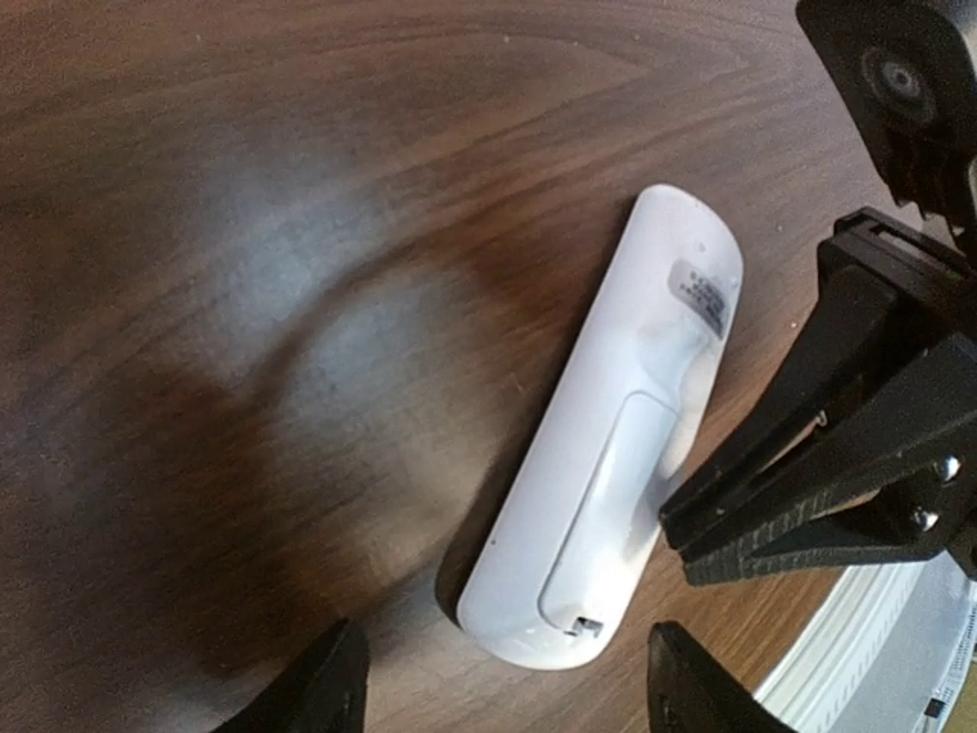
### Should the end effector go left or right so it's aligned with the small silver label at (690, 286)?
Right

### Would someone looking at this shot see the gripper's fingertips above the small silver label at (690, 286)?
No

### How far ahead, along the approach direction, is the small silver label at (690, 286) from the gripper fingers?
Roughly 68 mm

